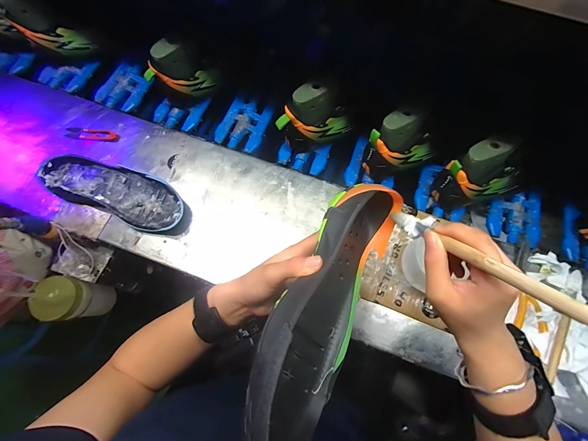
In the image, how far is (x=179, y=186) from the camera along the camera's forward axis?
19.77 inches

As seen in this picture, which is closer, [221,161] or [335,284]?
[335,284]

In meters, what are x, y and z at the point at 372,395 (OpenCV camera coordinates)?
(0.128, 0.286, 0.459)

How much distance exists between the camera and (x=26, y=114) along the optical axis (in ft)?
1.726

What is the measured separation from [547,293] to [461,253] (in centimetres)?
6.1

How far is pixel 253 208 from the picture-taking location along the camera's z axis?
492 millimetres

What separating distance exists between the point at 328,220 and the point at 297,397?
0.509 ft

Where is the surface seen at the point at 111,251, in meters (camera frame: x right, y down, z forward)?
(-0.339, 0.057, 0.521)

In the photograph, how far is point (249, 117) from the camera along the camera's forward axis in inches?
23.31

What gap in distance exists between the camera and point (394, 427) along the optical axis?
1.032 metres

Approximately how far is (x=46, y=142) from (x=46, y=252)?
0.264 metres

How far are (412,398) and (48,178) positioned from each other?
1.240 m

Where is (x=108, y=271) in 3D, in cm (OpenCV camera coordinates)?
(-34.2, 9.3, 51.6)

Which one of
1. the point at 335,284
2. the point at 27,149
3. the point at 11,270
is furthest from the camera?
the point at 11,270

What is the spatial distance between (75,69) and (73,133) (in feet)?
0.702

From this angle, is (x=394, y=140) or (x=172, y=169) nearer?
(x=394, y=140)

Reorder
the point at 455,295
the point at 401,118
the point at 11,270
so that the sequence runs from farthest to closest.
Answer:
the point at 11,270
the point at 401,118
the point at 455,295

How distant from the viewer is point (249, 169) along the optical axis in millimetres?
516

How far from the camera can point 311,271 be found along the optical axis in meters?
0.246

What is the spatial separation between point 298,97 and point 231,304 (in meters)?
0.330

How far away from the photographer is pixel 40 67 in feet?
2.049

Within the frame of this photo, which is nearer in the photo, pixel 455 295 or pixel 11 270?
pixel 455 295

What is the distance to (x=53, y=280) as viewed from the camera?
48.3 cm
